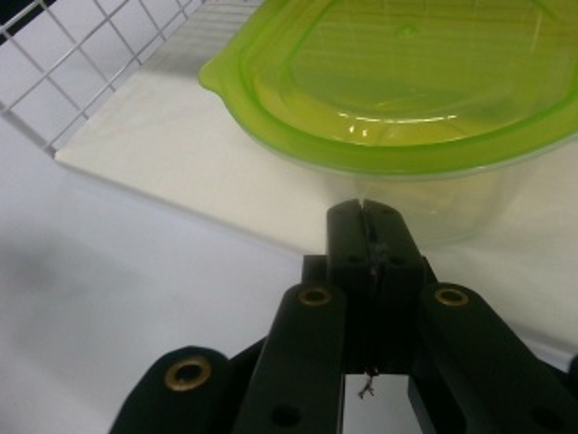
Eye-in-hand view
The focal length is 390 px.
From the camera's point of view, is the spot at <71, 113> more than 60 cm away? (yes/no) no
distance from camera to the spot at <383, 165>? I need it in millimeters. 96 mm
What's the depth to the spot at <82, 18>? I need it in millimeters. 364 mm
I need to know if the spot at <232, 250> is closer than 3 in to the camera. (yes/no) no
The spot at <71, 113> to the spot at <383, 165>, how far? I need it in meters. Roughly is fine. 0.26 m
